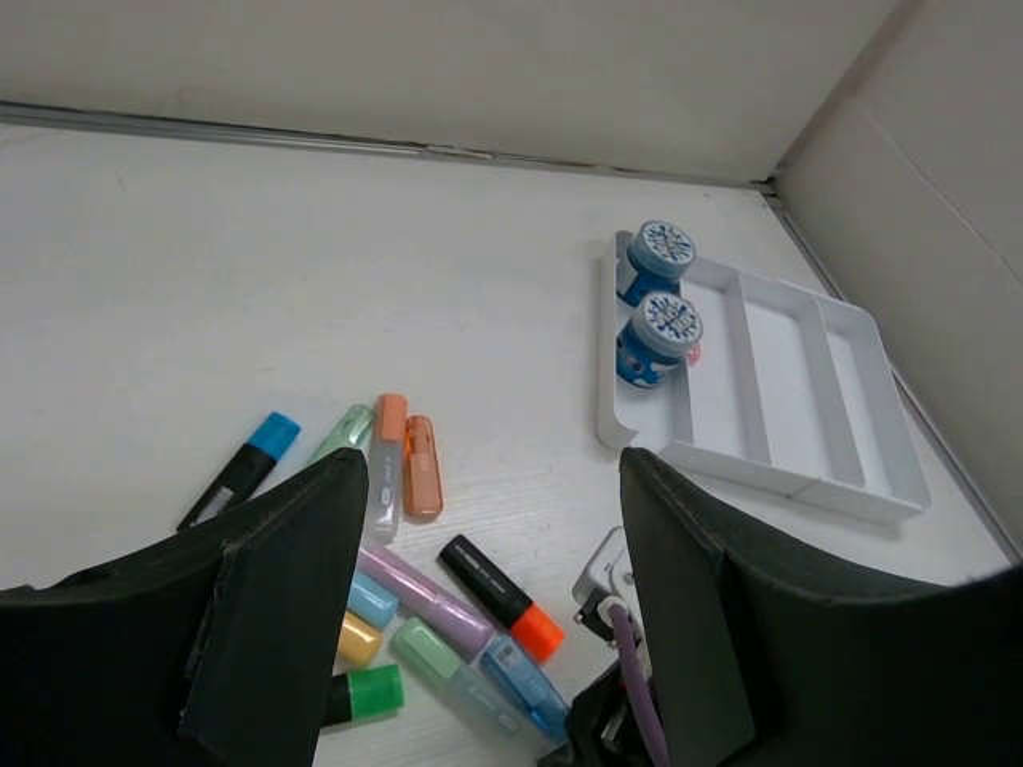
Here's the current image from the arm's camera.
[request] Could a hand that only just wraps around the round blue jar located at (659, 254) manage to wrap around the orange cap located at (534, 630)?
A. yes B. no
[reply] A
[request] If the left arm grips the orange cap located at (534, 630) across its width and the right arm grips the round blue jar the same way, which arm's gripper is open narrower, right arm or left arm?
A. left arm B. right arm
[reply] A
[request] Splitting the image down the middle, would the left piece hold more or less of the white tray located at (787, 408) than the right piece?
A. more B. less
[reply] B
